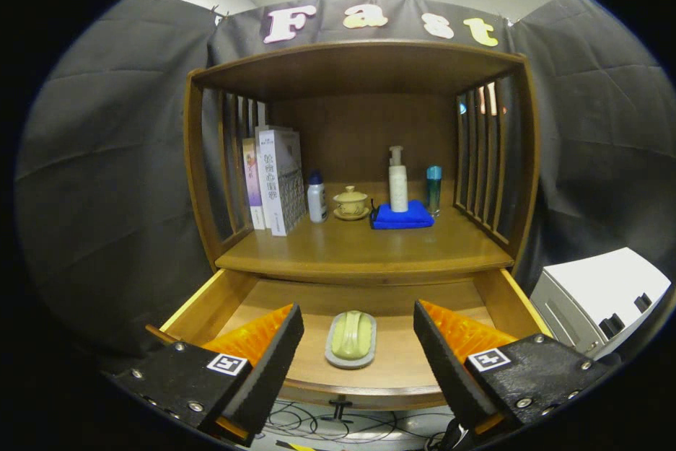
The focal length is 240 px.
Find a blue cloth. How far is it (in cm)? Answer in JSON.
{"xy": [416, 217], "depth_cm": 51.0}
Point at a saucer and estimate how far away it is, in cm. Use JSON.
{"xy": [345, 217], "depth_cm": 55.4}
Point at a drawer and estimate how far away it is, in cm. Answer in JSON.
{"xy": [474, 288], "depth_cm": 41.4}
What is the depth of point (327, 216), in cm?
57.7
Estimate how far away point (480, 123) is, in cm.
43.4
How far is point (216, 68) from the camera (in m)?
0.267
